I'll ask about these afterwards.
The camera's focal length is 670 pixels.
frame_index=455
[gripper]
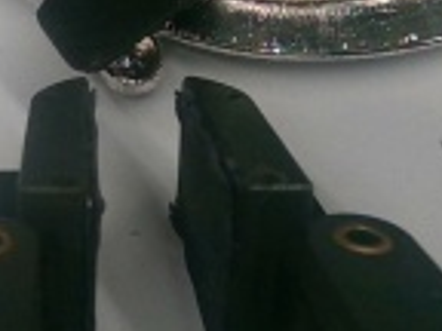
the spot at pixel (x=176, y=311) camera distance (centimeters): 11.6
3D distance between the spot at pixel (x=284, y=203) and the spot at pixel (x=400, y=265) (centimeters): 1.3
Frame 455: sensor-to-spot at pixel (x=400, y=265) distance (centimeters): 6.9
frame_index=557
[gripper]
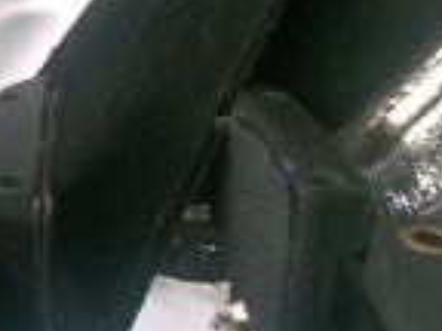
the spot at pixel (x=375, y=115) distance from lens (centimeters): 10.3
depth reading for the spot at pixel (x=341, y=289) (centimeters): 7.1
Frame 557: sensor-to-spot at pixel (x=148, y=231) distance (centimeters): 9.5
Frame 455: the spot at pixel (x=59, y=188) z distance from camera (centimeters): 7.2
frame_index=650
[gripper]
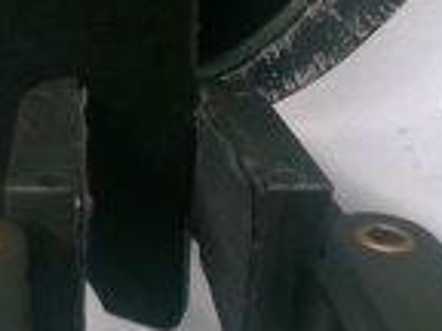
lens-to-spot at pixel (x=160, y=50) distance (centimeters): 9.3
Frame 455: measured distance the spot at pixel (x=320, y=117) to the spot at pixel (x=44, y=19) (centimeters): 5.4
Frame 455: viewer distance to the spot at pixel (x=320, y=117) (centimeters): 13.1
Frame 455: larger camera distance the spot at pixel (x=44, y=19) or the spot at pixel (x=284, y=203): spot at pixel (x=44, y=19)
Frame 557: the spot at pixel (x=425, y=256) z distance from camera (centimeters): 6.6
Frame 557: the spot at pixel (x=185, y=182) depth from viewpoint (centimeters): 9.3
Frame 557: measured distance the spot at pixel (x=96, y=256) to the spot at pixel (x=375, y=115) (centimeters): 4.6
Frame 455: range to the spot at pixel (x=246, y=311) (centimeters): 7.8
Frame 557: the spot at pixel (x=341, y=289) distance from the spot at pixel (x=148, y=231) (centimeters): 3.2
